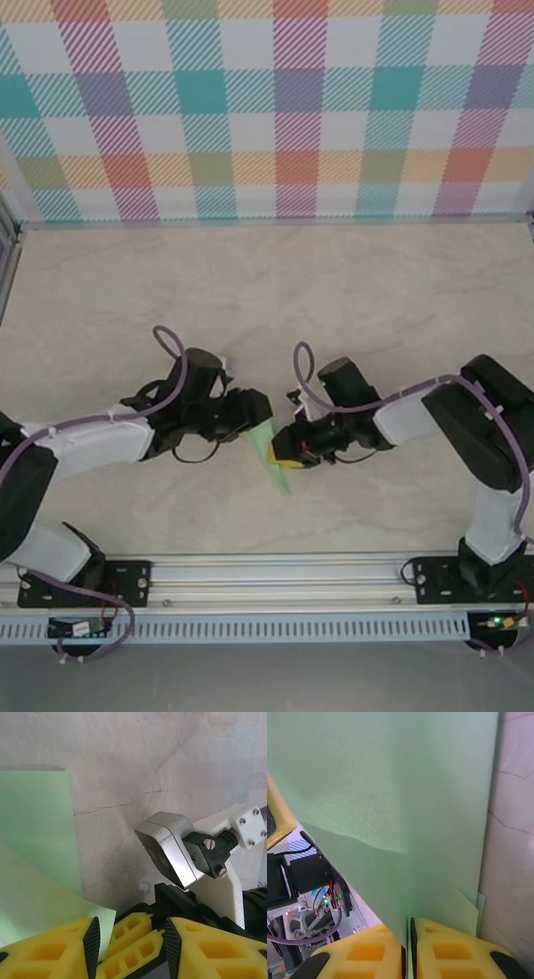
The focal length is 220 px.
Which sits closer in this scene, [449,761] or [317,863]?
[449,761]

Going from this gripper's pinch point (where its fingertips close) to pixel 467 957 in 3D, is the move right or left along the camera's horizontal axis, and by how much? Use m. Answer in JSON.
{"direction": "right", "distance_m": 0.017}

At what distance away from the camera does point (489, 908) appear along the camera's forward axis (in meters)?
0.066

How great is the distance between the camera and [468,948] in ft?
0.213

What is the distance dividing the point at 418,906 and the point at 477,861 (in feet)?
0.094

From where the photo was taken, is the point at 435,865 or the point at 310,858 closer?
the point at 435,865

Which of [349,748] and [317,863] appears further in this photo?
[317,863]

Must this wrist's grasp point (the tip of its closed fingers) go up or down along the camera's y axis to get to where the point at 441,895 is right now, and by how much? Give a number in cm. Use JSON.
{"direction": "up", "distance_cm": 1.9}

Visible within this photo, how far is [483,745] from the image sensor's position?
0.158ft

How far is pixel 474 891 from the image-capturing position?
2.61 inches

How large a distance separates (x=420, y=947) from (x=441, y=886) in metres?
0.019

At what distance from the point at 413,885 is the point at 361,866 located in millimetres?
20

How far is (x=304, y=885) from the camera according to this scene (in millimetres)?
367

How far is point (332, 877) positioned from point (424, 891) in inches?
13.36

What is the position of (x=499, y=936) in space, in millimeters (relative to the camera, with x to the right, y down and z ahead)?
(30, 28, 66)

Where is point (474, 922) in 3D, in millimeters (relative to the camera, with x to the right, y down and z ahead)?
(24, 25, 70)

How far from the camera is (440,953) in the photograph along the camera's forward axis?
0.067 m

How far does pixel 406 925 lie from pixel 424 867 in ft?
0.077

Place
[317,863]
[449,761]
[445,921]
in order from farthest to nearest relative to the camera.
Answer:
[317,863] > [445,921] > [449,761]

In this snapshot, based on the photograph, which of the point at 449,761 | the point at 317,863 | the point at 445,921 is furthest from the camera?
the point at 317,863

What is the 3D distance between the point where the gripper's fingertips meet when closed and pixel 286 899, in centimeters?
31.6

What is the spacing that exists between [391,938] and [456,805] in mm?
46

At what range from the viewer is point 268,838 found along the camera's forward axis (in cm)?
6.2

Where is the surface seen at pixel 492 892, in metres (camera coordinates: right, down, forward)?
(0.027, 0.014, 0.063)

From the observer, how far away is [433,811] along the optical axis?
0.199 feet

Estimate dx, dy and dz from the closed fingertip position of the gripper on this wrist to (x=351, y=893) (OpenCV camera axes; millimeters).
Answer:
(-76, 36, 233)

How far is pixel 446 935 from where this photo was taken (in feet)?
0.232
